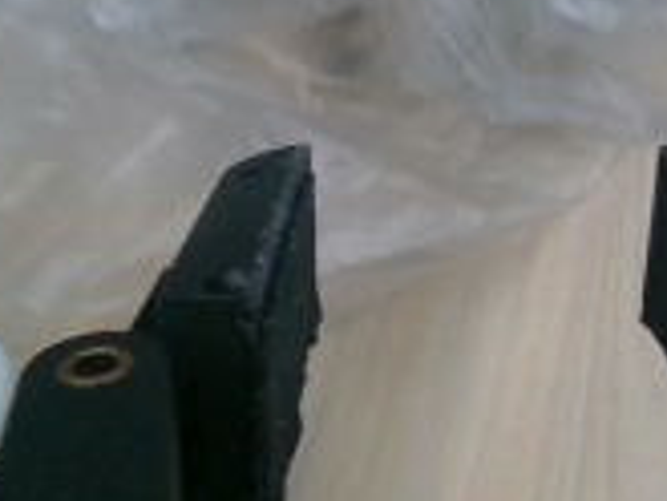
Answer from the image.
Relative to the camera, is the point at (652, 38) farther off than the point at (491, 450)? True or false? -> True
How far into the scene is the point at (82, 135), counting from the camera? Report lengths in centimeters. -> 23.4cm
Measure the point at (82, 135) to the point at (264, 377), straight line. Report lengths in centimeters. -> 17.2cm
depth from camera for the point at (264, 377)
Report lengths in centimeters. -> 7.8cm
Tell me how far into the scene the point at (272, 94) sits, measured from the camera. Report lengths in centimeters. -> 23.6cm
